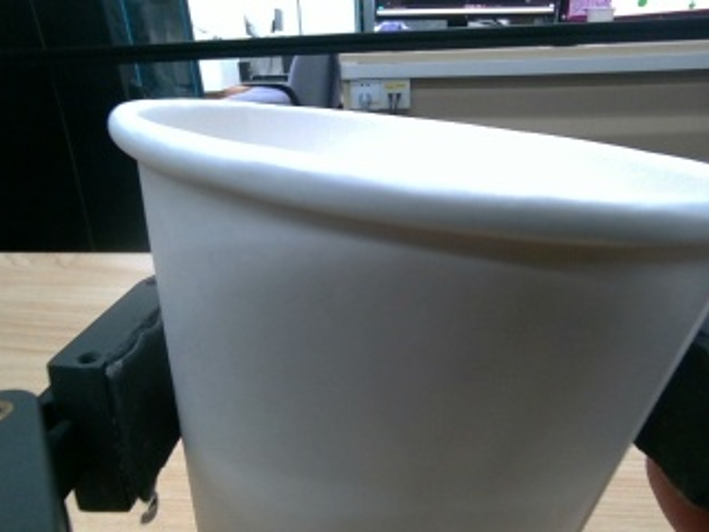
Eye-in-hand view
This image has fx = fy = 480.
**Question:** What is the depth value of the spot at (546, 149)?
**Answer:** About 4.3 inches.

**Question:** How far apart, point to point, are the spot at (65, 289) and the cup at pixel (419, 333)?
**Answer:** About 15.0 inches.

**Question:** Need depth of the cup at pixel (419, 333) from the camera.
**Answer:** About 1.6 inches.

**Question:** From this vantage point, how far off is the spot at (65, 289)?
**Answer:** About 13.9 inches.

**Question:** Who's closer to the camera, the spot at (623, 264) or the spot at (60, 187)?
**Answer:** The spot at (623, 264).

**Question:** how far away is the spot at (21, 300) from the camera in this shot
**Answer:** About 13.5 inches.

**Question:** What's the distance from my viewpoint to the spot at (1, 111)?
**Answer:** About 48.1 inches.

